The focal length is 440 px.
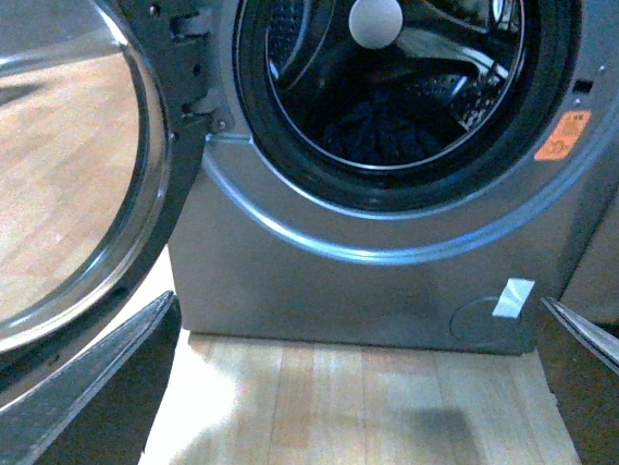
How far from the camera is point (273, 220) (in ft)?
2.057

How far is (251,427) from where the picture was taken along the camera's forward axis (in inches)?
25.67

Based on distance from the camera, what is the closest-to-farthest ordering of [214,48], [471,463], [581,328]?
1. [581,328]
2. [214,48]
3. [471,463]

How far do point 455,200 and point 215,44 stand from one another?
362 mm

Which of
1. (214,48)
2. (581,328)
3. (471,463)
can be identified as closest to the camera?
(581,328)

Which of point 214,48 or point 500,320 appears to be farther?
point 500,320

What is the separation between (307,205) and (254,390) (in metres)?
0.317

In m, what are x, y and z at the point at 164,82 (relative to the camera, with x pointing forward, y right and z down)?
(0.411, -0.138, -0.143)

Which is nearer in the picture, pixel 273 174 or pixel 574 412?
pixel 574 412

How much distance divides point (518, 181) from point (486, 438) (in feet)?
1.262

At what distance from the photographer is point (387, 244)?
634 mm

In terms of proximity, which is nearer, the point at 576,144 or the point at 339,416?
the point at 576,144

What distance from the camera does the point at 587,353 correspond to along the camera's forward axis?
8.1 cm

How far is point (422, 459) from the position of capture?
0.620 meters

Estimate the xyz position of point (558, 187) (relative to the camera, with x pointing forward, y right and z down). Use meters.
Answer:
(0.557, 0.323, -0.058)

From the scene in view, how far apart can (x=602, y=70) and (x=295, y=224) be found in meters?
0.413

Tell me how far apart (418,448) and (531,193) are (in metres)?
0.396

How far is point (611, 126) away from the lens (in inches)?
19.95

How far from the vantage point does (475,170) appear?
58.5 centimetres

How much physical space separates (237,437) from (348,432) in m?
0.165

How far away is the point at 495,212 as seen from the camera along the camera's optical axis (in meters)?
0.589

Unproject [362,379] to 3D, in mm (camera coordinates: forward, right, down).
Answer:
(725, 89, 245)

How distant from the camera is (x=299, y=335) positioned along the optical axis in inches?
30.21
